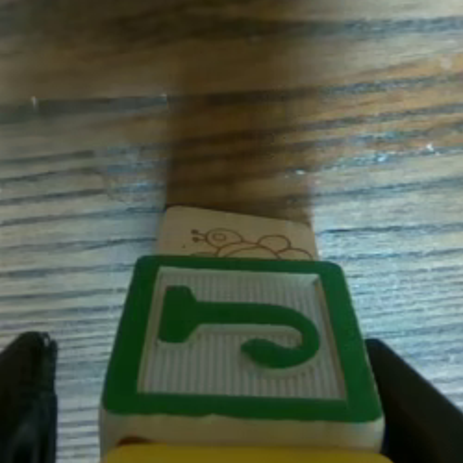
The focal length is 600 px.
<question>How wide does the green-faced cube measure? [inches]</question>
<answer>1.2 inches</answer>
